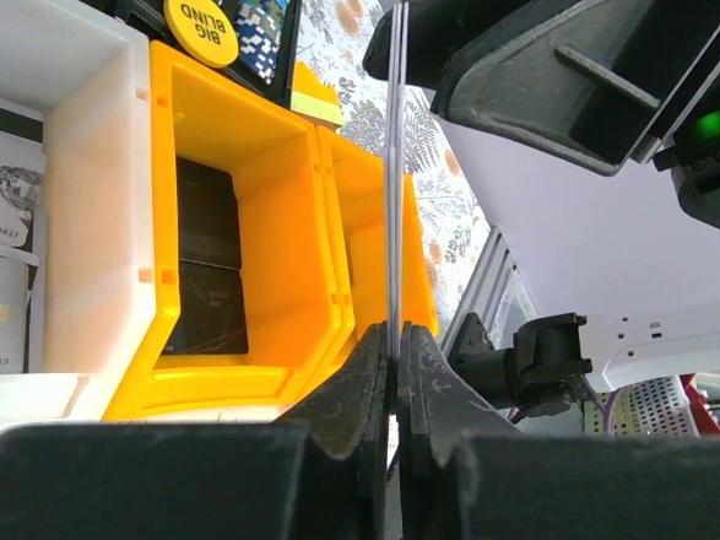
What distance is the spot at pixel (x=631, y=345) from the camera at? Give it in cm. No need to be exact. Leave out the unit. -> 45
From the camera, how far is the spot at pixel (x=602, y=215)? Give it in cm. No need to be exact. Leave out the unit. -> 74
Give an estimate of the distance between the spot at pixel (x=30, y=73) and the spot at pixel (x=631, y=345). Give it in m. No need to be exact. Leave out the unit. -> 0.47
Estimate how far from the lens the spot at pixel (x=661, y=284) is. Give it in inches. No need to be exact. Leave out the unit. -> 30
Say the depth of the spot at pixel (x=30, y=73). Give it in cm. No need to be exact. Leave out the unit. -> 27
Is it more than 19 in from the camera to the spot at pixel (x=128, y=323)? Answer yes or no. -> No.
